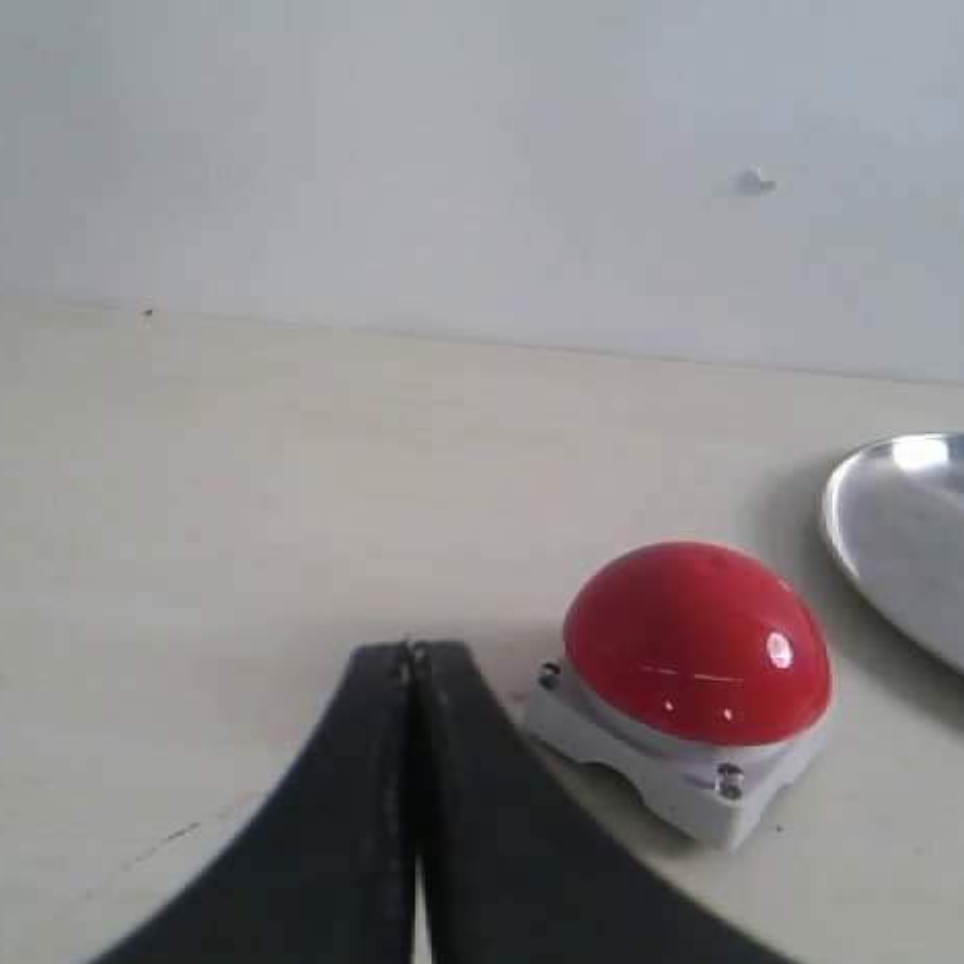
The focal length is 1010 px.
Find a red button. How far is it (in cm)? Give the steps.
Pixel: (683, 632)
Opposite edges: (662, 731), (748, 558)
Apparent span = sqrt((748 - 662)^2 + (731 - 558)^2) = 193 px
Actual span ≈ 6.7 cm
Depth = focal length * actual span / apparent span = 1010 * 6.7 / 193 = 35.1 cm
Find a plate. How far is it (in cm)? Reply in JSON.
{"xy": [948, 555], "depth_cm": 50.1}
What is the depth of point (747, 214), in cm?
63.9
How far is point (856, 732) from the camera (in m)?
0.397
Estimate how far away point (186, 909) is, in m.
0.068
